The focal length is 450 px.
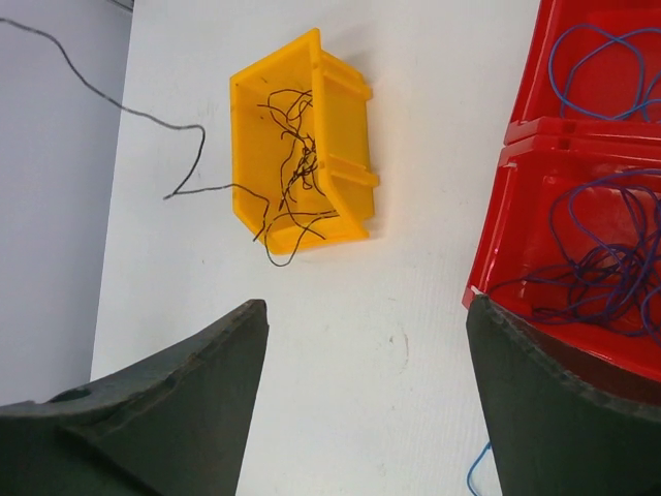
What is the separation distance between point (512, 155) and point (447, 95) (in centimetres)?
11.8

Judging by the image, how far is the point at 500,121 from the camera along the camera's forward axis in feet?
1.145

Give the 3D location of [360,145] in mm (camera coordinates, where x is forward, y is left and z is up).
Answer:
(422, -30, 97)

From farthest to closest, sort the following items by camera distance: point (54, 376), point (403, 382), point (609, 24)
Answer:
1. point (54, 376)
2. point (403, 382)
3. point (609, 24)

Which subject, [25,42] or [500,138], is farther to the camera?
[25,42]

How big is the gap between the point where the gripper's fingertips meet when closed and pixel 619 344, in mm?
190

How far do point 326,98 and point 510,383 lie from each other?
32.2 centimetres

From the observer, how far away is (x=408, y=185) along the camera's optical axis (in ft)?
1.321

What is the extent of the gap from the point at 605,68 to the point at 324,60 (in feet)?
0.722

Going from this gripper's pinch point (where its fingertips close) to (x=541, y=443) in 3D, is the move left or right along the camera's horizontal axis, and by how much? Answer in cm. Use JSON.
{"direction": "right", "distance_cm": 2.9}

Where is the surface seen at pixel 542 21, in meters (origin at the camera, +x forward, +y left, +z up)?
(0.295, -0.147, 0.157)

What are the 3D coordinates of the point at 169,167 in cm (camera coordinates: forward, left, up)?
(67.9, 23.4, 11.7)

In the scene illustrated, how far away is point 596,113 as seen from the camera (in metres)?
0.298

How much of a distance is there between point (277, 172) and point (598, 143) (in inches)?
12.43

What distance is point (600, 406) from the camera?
0.199 ft

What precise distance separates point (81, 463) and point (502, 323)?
3.59 inches

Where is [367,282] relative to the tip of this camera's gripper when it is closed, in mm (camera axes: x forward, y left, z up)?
(276, -23, -14)

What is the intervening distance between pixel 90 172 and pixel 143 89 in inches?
6.80

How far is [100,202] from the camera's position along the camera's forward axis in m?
0.815

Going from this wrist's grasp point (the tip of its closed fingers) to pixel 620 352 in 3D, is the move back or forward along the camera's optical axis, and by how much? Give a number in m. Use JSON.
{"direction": "forward", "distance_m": 0.078}

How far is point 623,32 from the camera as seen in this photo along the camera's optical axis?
0.954ft

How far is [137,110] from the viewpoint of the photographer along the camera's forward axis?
76.2 cm

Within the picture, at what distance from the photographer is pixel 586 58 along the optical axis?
0.997 ft

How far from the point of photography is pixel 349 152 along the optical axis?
0.401 meters

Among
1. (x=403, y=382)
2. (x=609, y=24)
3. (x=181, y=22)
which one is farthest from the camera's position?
(x=181, y=22)

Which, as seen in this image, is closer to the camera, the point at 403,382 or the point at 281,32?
the point at 403,382

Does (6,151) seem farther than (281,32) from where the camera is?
Yes
